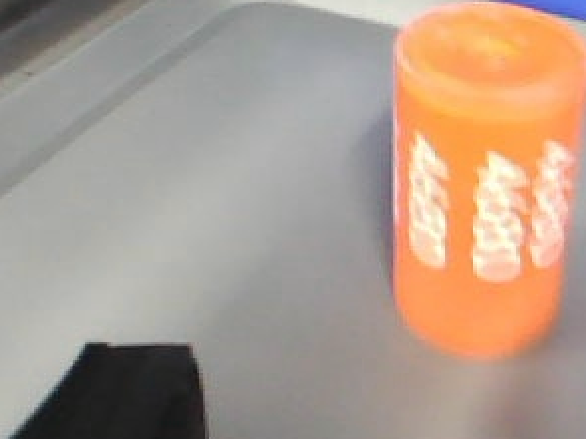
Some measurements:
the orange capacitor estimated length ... 9 cm
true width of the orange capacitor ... 4 cm
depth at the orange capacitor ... 22 cm
